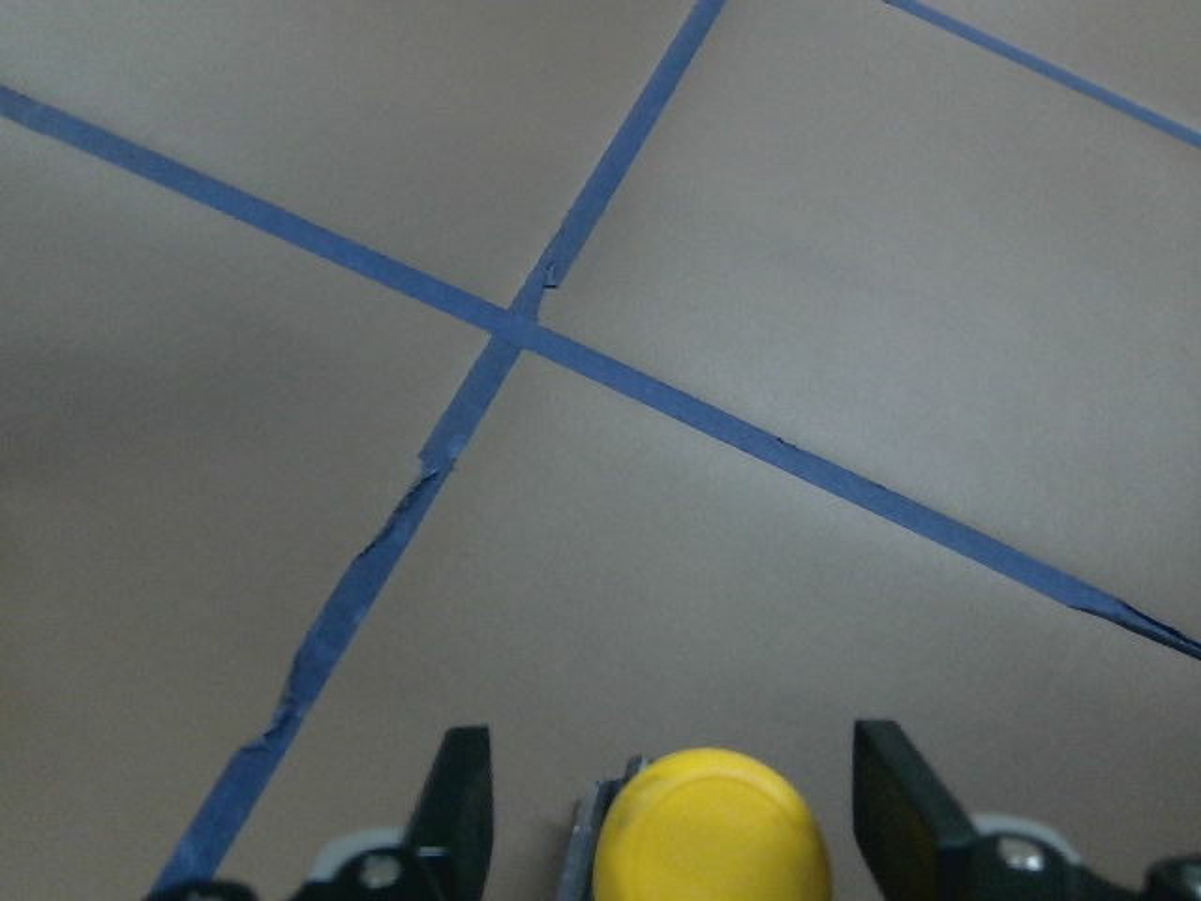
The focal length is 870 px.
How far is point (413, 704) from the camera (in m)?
0.211
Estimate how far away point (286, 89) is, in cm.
29.1
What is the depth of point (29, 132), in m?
0.264
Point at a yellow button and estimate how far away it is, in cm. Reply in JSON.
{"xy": [712, 826], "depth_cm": 13.4}
